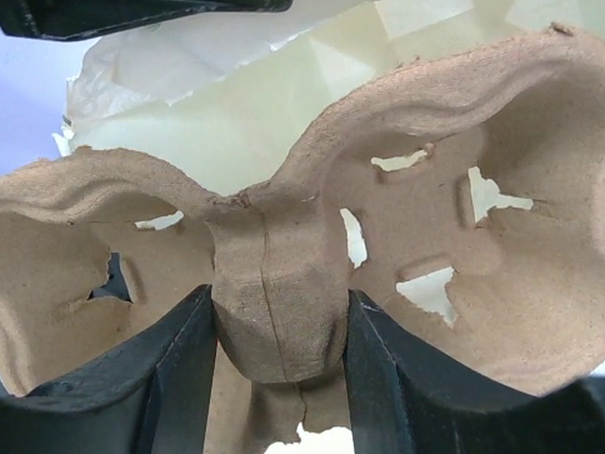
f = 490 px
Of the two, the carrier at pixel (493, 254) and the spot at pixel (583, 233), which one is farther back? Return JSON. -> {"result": "carrier at pixel (493, 254)"}
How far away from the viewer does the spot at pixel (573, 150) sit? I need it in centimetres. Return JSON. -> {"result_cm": 13.4}
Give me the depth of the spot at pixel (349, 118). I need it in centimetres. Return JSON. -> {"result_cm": 11.4}
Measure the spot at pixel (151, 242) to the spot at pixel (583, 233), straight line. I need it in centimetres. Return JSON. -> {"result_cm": 12.4}
